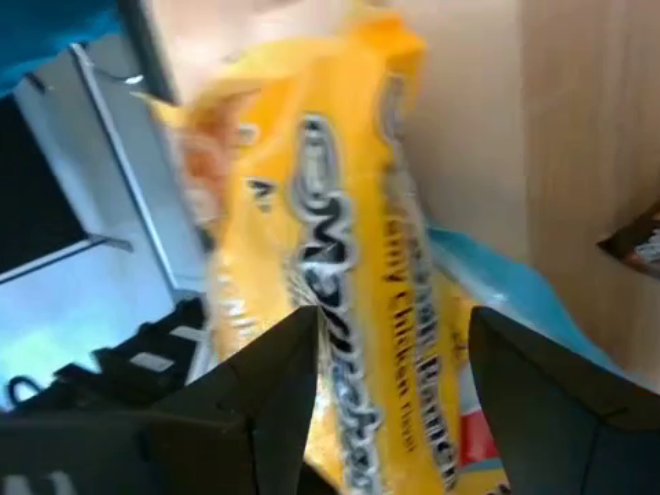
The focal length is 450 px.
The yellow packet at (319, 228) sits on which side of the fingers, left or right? Left!
